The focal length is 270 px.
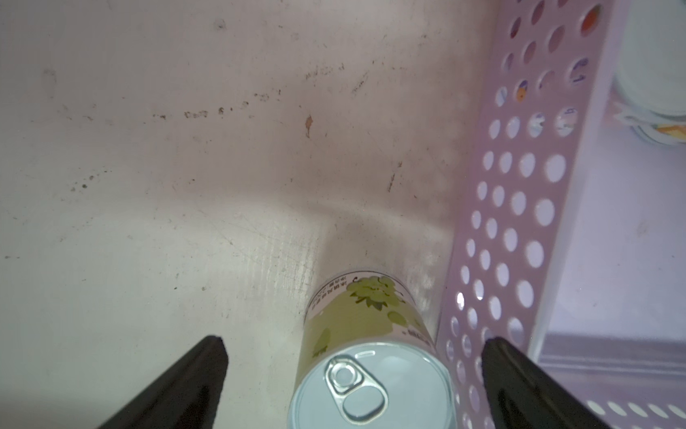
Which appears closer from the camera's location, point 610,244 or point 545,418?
point 545,418

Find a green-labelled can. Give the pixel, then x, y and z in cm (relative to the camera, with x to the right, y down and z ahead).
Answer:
(366, 329), at (1.0, 4.6, 11.9)

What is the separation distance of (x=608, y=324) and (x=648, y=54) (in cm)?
17.2

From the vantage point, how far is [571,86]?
0.089 m

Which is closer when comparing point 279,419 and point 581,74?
point 581,74

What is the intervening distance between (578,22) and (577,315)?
17.6 centimetres

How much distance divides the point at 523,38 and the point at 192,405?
0.184 metres

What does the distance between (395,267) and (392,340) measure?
0.196 ft

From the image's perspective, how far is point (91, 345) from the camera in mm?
175

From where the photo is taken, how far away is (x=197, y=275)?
0.548 ft

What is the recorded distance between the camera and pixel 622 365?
192mm

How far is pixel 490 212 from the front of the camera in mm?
133

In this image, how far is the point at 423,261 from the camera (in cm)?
17.0

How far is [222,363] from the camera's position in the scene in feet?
0.327

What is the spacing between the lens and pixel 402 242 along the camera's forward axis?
0.545ft

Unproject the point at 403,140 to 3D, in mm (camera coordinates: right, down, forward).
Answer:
(35, -40, 152)

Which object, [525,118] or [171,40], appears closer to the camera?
[525,118]

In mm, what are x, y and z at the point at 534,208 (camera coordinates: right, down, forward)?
(75, -2, 103)
